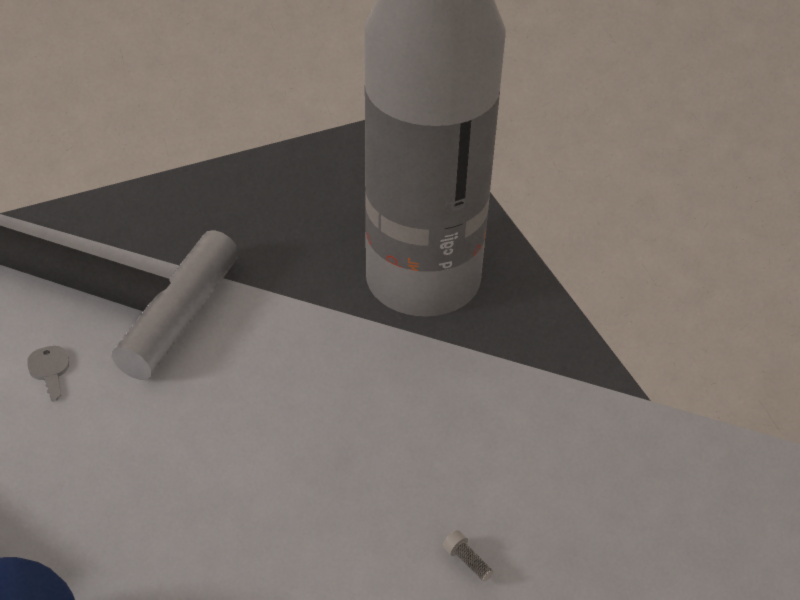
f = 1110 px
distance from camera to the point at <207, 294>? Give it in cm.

69.8 cm.

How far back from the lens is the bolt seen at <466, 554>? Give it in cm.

57.6 cm.

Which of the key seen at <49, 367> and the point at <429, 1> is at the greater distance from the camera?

The key seen at <49, 367>.

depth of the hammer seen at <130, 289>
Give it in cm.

68.7 cm.

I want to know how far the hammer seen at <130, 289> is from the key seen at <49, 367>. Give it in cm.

6.7 cm.

